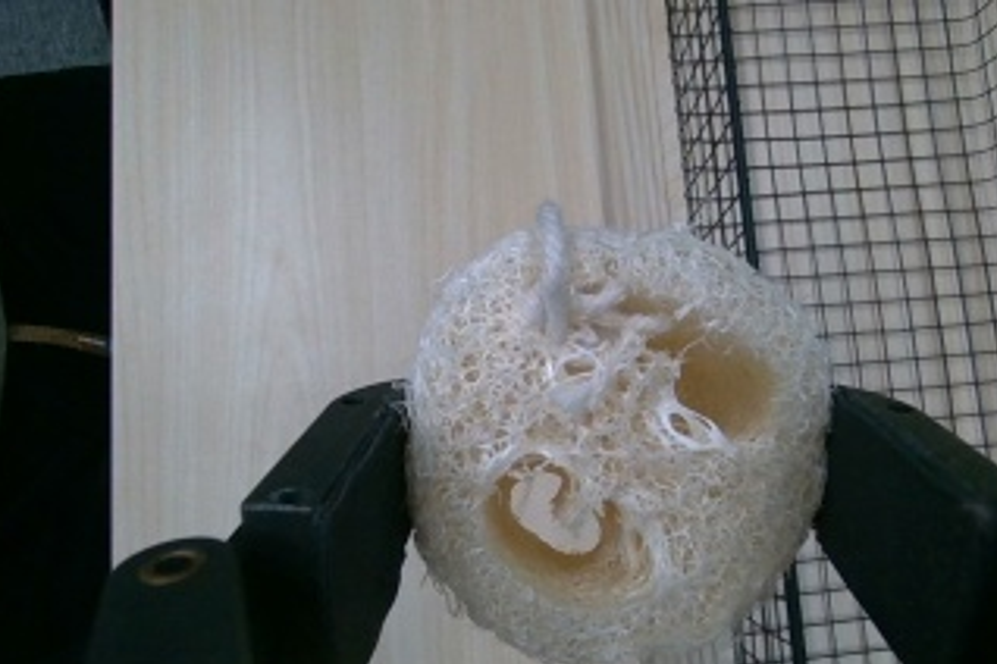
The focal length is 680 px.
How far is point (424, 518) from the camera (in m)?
0.091
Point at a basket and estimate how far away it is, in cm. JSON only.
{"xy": [923, 170], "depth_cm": 30.6}
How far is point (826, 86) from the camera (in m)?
0.309
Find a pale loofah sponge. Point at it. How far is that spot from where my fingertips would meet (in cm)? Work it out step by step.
Where the fingertips would meet: at (601, 415), depth: about 11.2 cm
Pale loofah sponge: at (619, 380), depth: about 8.5 cm
Forward = object depth - fingertip depth = 8.5 - 11.2 = -2.7 cm
Right of the fingertips: about 0.0 cm
Down from the fingertips: about -0.6 cm
Distance = sqrt(forward^2 + right^2 + down^2) = sqrt((-2.7)^2 + 0.0^2 + (-0.6)^2) = 2.8 cm
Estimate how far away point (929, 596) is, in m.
0.073
